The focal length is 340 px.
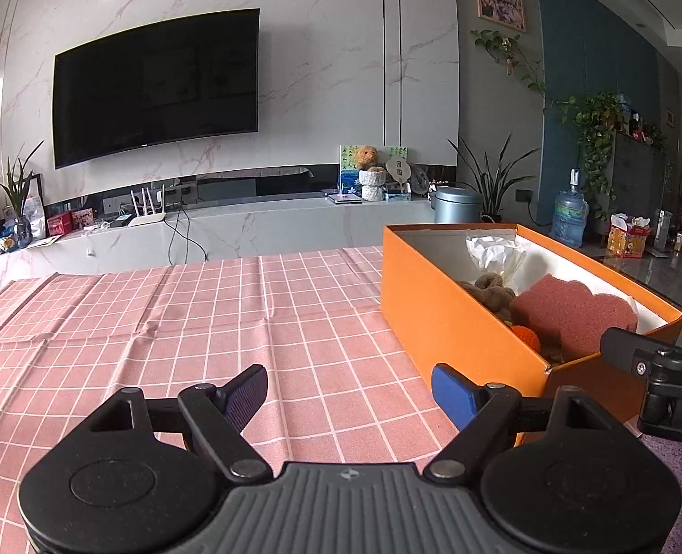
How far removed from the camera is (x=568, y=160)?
6.726 ft

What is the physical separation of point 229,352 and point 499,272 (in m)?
0.325

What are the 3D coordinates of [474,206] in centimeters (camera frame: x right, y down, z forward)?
(64.6, -34.5, 153.1)

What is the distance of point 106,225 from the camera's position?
1490 mm

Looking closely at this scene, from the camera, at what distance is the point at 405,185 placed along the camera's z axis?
1.796m

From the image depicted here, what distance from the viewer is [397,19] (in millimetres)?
1518

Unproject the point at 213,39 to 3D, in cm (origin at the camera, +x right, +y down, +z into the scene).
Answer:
(-64.4, -119.2, 129.4)

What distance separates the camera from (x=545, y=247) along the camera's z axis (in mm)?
388

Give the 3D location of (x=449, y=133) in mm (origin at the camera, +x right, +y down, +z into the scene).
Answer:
(649, -875, 1847)

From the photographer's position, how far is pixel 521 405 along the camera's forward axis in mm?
89

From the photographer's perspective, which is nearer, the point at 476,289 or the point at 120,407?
the point at 120,407

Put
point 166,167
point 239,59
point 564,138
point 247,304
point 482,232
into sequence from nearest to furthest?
point 482,232, point 247,304, point 239,59, point 166,167, point 564,138

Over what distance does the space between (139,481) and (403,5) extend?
2210mm

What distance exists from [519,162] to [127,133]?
7.969 ft

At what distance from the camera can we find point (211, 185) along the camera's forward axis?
1.690 meters

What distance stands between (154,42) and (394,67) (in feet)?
4.336

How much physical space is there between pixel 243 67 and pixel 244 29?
0.222 metres

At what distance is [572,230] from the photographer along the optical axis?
202.3 cm

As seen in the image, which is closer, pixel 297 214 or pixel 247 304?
pixel 247 304

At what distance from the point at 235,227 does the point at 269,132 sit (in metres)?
0.549

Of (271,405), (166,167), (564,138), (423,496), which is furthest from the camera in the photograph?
(564,138)

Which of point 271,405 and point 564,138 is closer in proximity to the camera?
point 271,405

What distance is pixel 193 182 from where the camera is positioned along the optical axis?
5.426ft
